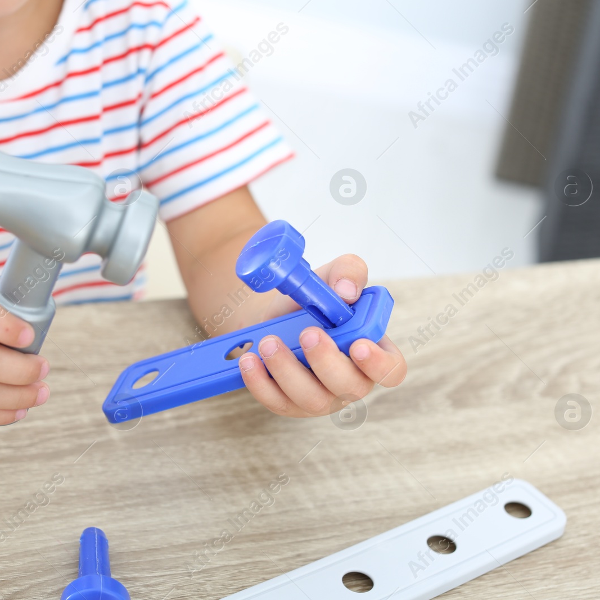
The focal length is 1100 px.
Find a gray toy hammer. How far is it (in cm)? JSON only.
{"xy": [46, 225], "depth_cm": 40.6}
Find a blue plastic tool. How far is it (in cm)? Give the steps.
Location: (213, 352)
Opposite edges: (105, 412), (378, 285)
Apparent size = √((378 − 105)² + (412 − 285)²) = 301 px
Real size ≈ 13.4 cm
Distance from the camera = focal length × real size ÷ apparent size = 1100 × 13.4 ÷ 301 = 49.0 cm
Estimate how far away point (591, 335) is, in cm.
65.7
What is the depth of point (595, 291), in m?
0.70
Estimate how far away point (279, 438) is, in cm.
56.0
